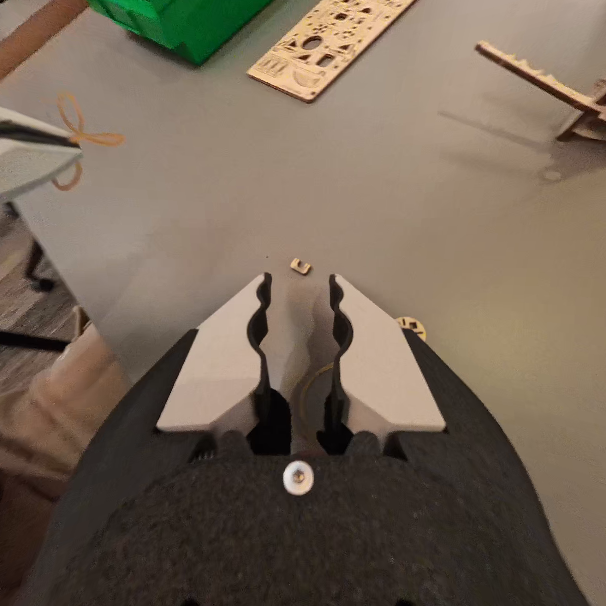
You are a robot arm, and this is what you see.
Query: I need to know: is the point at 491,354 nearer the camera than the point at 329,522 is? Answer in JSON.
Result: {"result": false}
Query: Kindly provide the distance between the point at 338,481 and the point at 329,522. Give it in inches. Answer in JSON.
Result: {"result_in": 0.3}
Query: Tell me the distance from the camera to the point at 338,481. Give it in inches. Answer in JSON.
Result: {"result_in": 1.9}
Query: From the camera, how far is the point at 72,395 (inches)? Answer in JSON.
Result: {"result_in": 9.1}
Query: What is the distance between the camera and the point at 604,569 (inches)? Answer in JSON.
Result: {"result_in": 4.1}
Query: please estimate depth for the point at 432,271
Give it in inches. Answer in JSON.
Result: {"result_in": 6.2}
